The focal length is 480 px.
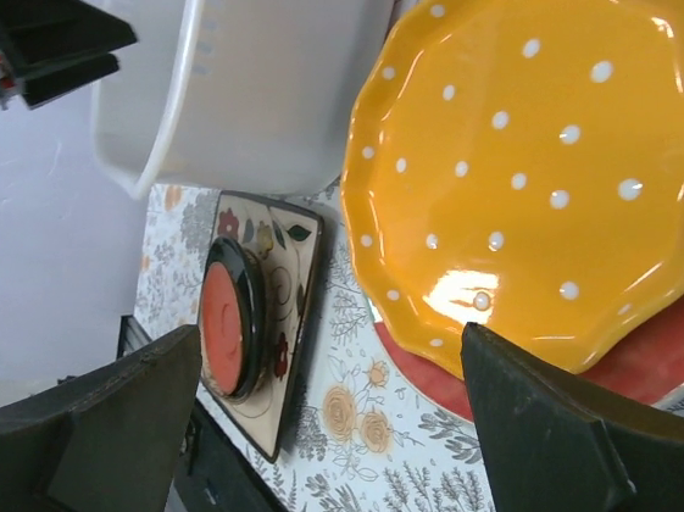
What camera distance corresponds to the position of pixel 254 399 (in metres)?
0.428

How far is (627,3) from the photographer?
18.2 cm

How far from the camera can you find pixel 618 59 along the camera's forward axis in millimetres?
185

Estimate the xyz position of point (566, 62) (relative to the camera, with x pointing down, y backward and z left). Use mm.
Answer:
(-80, -201, -93)

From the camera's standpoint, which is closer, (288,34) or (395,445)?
(288,34)

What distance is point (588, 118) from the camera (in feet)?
0.636

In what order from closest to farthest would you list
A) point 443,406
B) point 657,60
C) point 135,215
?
1. point 657,60
2. point 443,406
3. point 135,215

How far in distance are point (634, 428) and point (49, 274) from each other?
91.2cm

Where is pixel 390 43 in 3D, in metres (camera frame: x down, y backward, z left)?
(-0.116, -0.264, -0.026)

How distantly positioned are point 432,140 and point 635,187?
0.108 metres

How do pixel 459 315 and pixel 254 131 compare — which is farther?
pixel 254 131

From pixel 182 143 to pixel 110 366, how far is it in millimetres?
188

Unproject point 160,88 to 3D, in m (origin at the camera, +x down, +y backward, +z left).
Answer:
(-0.167, -0.480, 0.182)

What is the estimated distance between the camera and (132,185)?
1.088ft

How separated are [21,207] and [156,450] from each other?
0.811 meters

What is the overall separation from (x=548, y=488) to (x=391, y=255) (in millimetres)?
200

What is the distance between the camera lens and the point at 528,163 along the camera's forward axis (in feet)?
0.703

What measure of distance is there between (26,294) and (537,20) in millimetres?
861

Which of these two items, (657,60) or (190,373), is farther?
(657,60)

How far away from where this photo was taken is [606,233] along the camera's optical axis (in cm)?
18.7

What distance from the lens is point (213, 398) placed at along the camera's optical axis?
0.513 meters

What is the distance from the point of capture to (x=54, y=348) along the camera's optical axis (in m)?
0.829

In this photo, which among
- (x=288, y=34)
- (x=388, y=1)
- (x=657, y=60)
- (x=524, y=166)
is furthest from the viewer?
(x=388, y=1)
